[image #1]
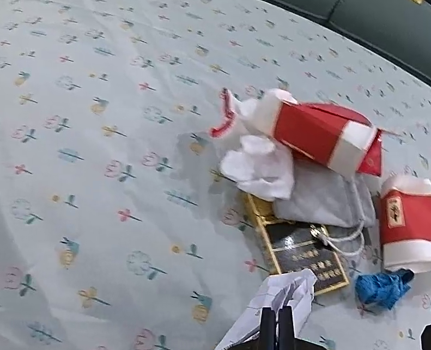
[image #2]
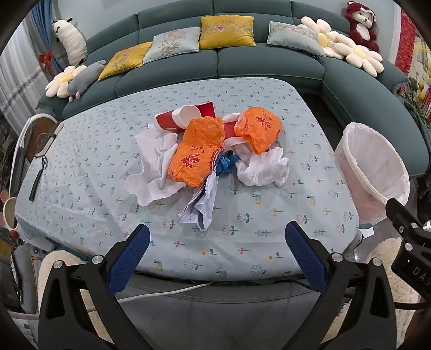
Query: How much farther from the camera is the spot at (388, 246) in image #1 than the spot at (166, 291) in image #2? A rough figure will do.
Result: 2 in
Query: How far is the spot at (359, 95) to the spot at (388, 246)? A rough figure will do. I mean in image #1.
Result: 9 in
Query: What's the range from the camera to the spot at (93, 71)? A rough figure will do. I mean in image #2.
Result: 36 in
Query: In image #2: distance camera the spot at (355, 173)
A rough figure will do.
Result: 9 in
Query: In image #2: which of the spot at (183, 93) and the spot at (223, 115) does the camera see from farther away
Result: The spot at (183, 93)
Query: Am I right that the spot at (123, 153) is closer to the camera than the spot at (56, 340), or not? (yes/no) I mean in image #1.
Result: No
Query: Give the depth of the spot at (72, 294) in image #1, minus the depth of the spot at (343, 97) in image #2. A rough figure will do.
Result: -16 in
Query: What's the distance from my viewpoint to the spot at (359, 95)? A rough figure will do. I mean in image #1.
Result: 15 in
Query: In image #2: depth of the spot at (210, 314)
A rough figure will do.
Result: 6 in
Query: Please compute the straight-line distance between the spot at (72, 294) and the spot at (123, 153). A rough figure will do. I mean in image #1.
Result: 5 in
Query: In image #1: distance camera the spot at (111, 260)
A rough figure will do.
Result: 8 in
